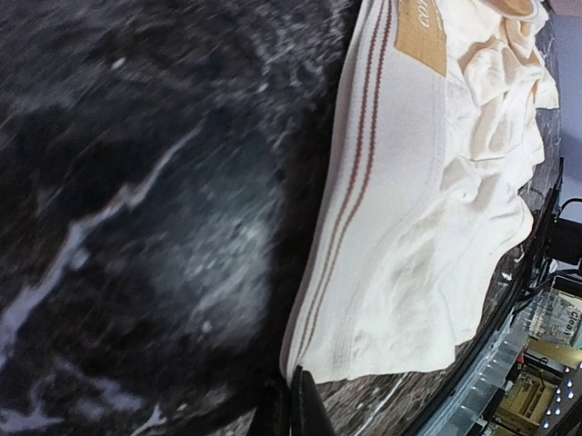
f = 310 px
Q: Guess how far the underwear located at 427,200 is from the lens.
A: Looks like 0.094 meters.
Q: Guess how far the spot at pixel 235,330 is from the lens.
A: Looks like 0.080 meters.
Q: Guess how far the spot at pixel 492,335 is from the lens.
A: Looks like 0.281 meters.
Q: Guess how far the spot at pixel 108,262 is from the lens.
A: Looks like 0.057 meters.
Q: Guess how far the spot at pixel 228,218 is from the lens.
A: Looks like 0.071 meters.
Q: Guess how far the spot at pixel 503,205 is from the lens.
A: Looks like 0.173 meters.
